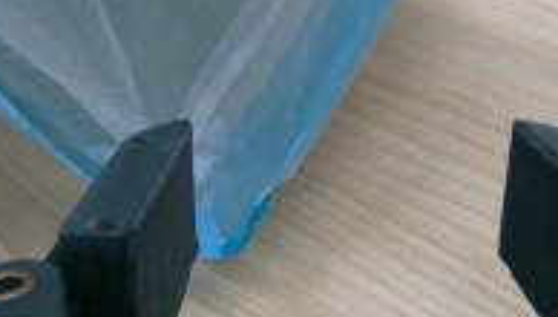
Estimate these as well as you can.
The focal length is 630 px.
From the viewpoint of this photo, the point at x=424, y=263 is 0.19 m away.
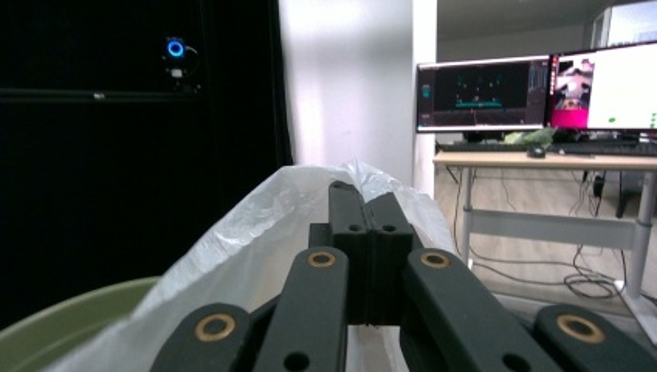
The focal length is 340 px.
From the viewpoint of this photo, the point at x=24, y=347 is 0.27 m away.
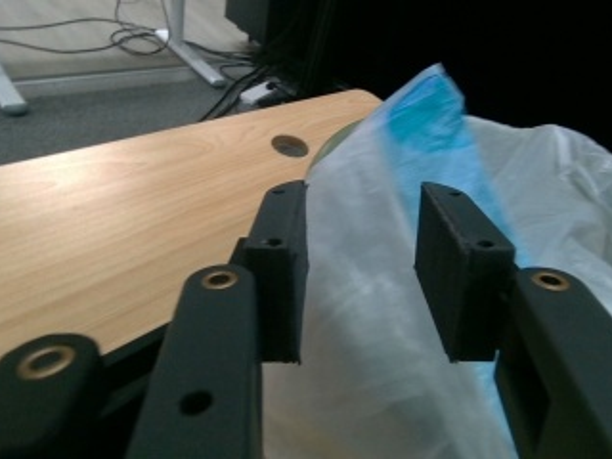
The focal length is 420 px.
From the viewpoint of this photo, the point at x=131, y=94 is 1.66 m away.
